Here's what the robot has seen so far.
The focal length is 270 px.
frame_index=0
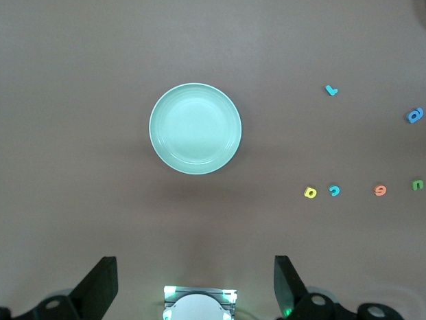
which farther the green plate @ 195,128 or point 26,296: point 26,296
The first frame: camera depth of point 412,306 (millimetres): 729
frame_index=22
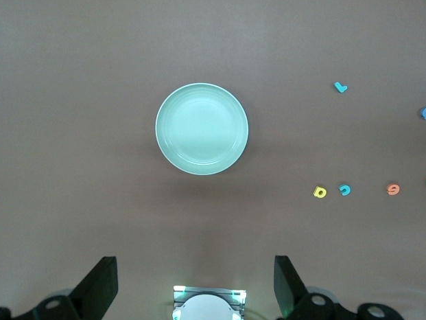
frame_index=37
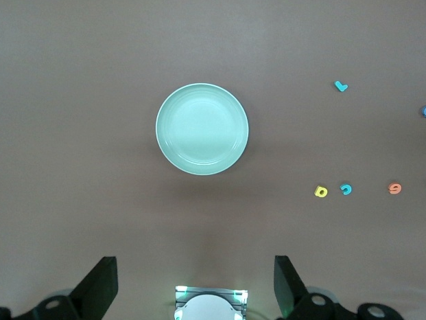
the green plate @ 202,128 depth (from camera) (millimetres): 586
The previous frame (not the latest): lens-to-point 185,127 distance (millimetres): 586
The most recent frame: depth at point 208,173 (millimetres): 597
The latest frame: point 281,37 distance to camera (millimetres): 533
